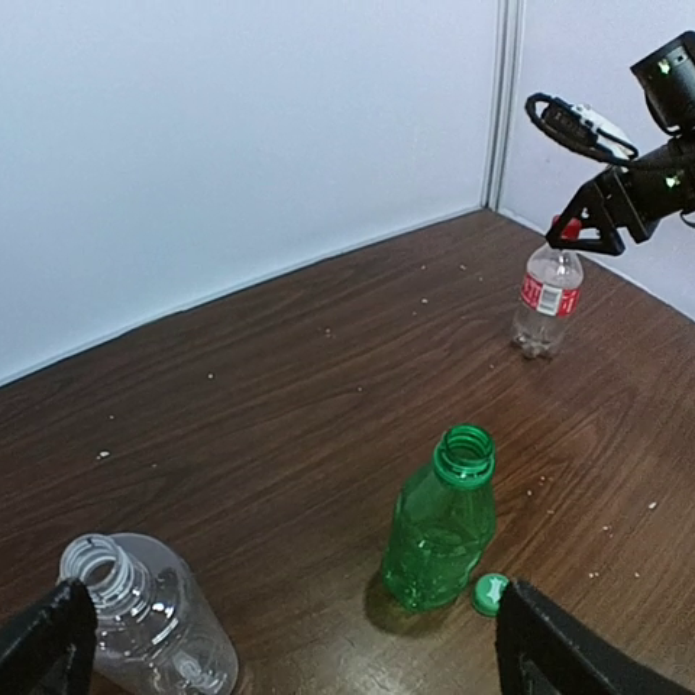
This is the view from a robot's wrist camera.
Input: To back off from the green bottle at <443, 527>, should the gripper head left or right in the camera's view?
Output: left
Input: For a time-of-flight sensor at the lens, would the green bottle at <443, 527> or the red cap at <572, 230> return its echo later? Answer the red cap at <572, 230> or the green bottle at <443, 527>.
Output: the red cap
Input: Viewing this image upside down (turned, not mirrored), which side of the green bottle at <443, 527> is the red cap at <572, 230> on, left or right?
Output: left
Input: Which half, bottom or top, does the red cap at <572, 230> occupy after the frame is given a three-quarter turn clockwise?
Output: top
